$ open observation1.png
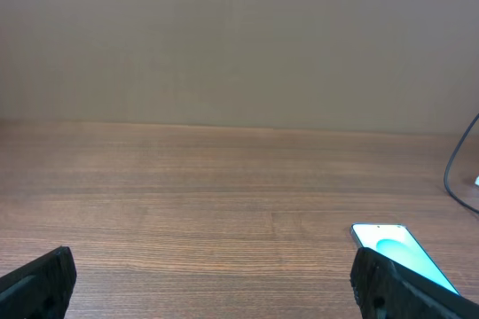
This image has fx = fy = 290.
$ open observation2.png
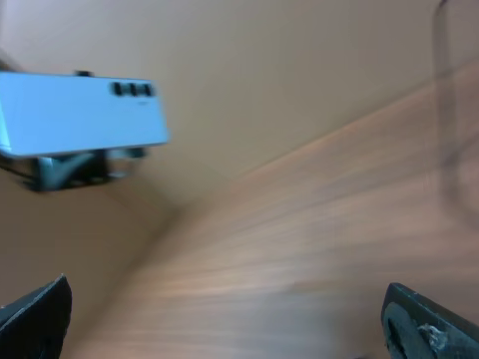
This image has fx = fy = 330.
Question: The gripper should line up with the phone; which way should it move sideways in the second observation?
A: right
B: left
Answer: B

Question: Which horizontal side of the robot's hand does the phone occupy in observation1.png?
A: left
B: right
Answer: B

